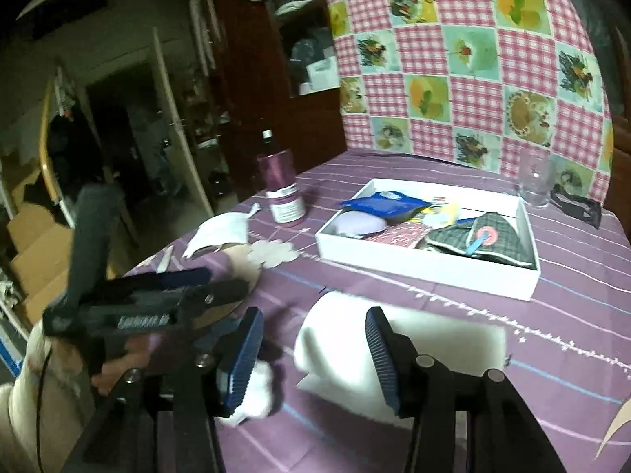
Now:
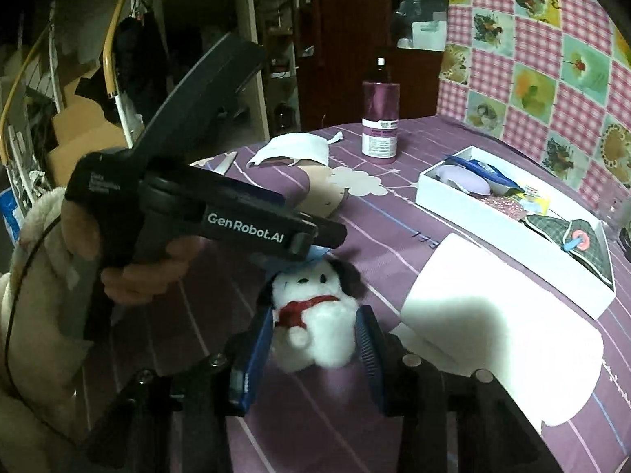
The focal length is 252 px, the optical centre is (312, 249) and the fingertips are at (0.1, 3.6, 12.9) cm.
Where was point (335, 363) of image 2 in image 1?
[261, 413]
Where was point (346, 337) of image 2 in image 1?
[266, 393]
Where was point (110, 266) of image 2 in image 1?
[94, 376]
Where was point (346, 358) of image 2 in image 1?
[269, 408]
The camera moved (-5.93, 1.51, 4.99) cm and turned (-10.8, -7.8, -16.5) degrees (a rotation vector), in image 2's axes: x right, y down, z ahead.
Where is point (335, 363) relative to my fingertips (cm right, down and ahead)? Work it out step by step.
Match in image 1: (261, 413)
Lens distortion: too large to triangulate
Estimated depth ≈ 13.0 cm
Right of the camera ≈ 1.3 cm
Down from the camera ≈ 6.4 cm
From the fingertips = (right, down, depth) − fingertips = (1.3, 6.4, 13.0) − (0.1, 3.6, 12.9) = (1.2, 2.8, 0.1) cm
Is that point where the fingertips would close? no
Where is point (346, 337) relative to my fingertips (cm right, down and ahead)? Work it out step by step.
Match in image 1: (266, 393)
Lens distortion: too large to triangulate
Estimated depth ≈ 13.0 cm
Right of the camera ≈ 1.9 cm
Down from the camera ≈ 4.8 cm
From the fingertips = (right, down, depth) − fingertips = (1.9, 4.8, 13.0) − (0.1, 3.6, 12.9) = (1.8, 1.2, 0.1) cm
Is that point where the fingertips would close? maybe
